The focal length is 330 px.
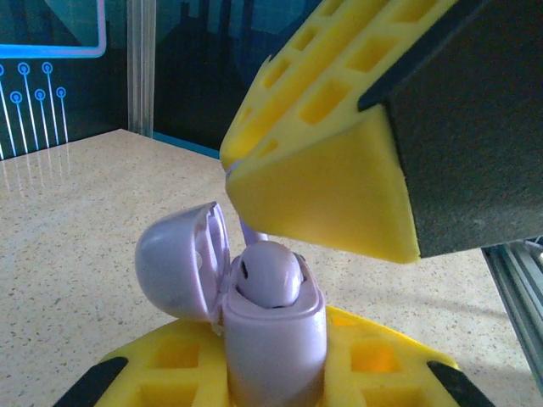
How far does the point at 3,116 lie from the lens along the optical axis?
1.541ft

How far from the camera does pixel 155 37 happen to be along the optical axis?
645mm

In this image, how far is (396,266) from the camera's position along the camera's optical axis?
425mm

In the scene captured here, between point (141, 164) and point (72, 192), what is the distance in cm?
13.5

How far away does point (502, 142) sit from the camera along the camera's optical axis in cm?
5.4

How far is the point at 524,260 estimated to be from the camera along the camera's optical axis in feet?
1.647

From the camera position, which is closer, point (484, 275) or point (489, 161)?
point (489, 161)

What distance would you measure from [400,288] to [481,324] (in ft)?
0.293

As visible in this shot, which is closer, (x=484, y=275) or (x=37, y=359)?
(x=37, y=359)

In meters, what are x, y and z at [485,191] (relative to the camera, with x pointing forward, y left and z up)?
(0.058, -0.038, 0.002)

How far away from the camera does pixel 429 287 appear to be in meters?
0.398

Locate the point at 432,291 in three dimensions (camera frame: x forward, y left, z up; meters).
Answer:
(0.394, -0.193, -0.106)

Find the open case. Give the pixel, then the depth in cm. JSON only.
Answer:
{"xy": [273, 335], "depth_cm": 5.5}

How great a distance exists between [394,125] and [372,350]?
46mm

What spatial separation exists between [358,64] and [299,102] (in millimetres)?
13

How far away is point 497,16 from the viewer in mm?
43

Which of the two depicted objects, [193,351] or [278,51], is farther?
[278,51]

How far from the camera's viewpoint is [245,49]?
599 mm
